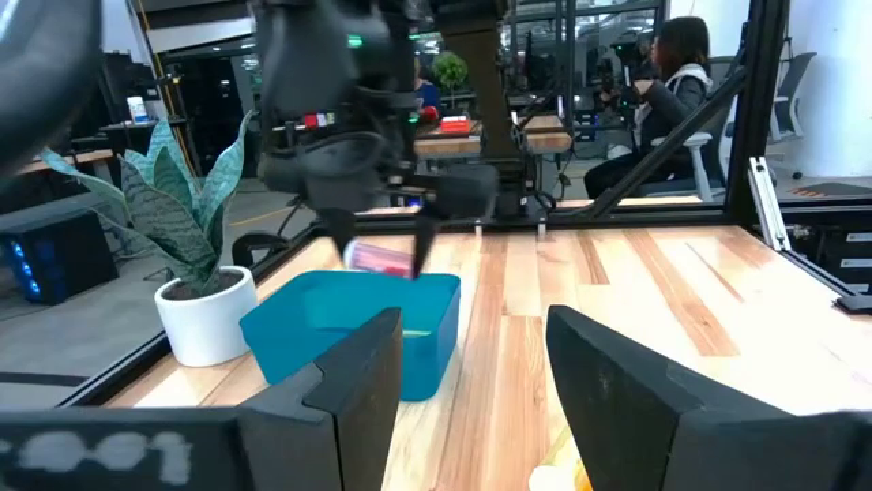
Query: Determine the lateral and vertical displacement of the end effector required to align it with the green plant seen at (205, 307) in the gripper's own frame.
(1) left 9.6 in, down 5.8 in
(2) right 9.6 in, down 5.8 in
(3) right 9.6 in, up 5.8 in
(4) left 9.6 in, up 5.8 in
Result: 1
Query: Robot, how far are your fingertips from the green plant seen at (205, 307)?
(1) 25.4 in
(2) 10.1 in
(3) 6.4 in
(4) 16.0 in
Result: 4
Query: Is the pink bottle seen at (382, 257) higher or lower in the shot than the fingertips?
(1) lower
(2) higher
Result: 2
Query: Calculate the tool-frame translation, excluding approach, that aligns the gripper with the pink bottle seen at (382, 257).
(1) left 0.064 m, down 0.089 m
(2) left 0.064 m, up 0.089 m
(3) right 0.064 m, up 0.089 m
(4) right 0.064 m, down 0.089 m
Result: 1
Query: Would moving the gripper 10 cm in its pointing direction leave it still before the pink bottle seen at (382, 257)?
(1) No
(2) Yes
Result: 2
